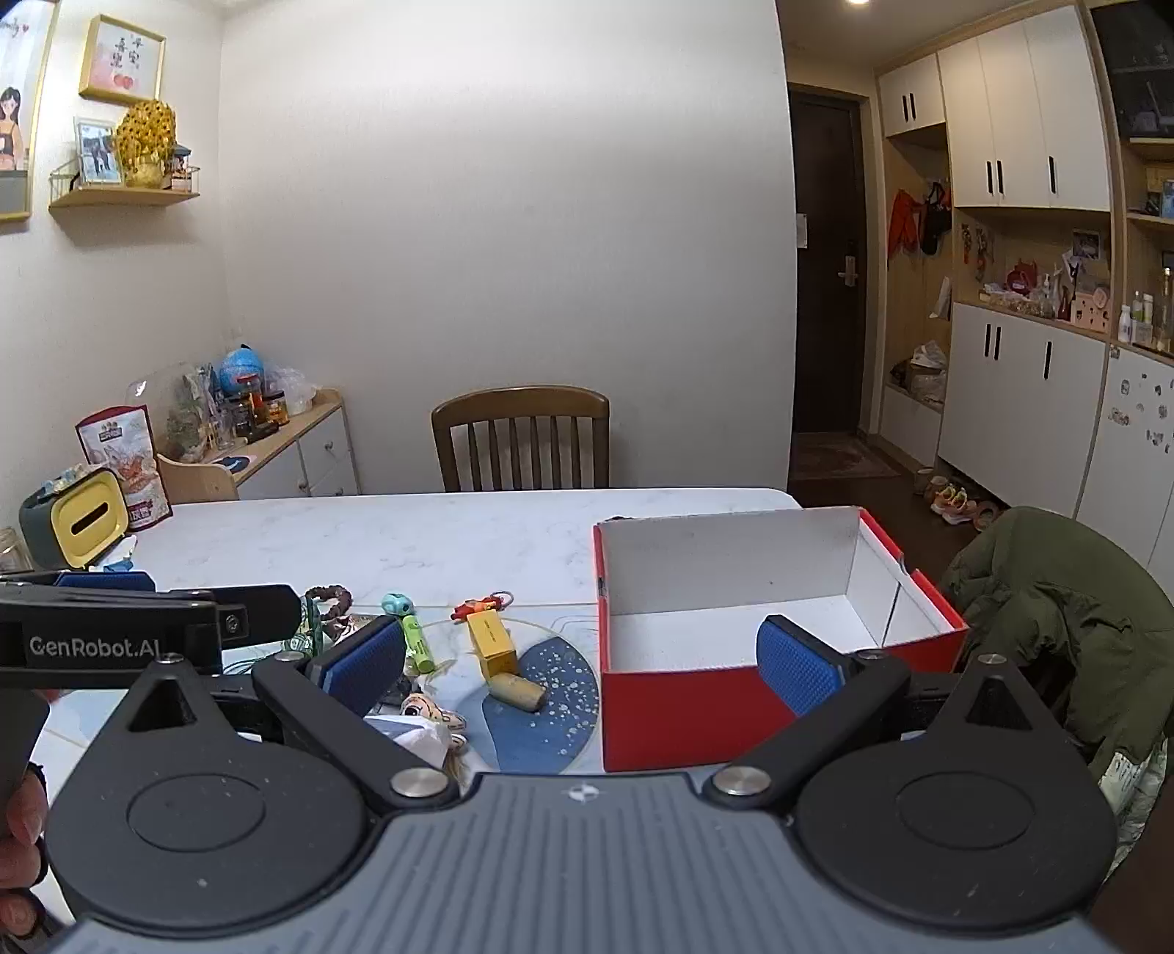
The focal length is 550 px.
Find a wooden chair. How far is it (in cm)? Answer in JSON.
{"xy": [524, 406], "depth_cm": 137.8}
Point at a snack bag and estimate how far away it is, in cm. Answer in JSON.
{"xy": [125, 463], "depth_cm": 74.4}
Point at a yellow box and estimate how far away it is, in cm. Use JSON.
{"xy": [492, 646], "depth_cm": 48.0}
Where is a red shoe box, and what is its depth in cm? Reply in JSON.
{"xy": [683, 705], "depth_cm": 34.4}
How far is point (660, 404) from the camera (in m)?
1.497
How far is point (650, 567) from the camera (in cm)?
54.0
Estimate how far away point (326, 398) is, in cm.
143.1
